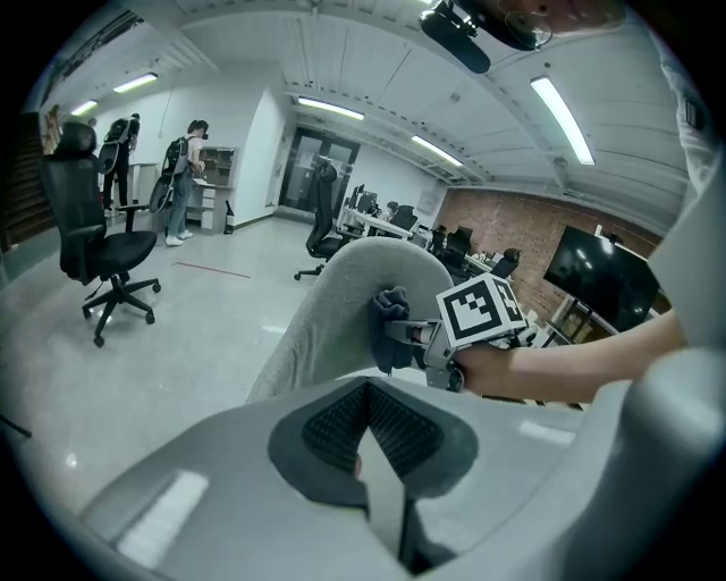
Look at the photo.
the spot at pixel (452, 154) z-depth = 114 in
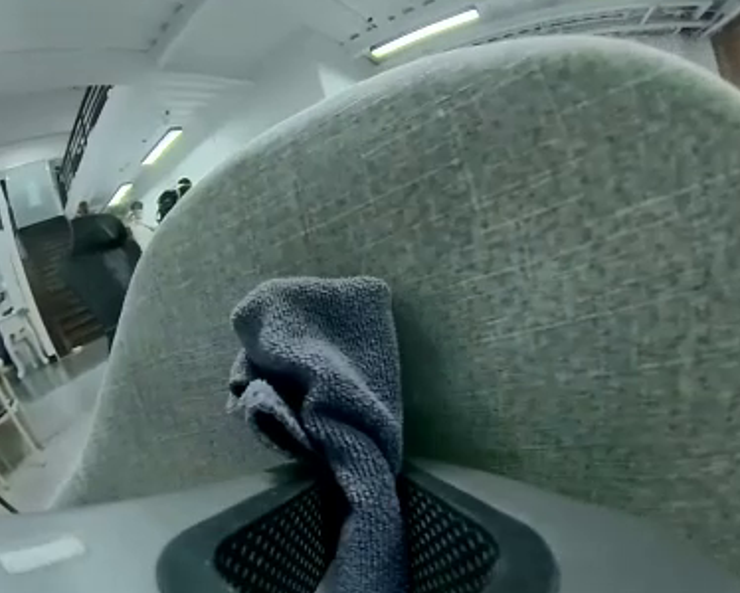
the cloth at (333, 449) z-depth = 3 in
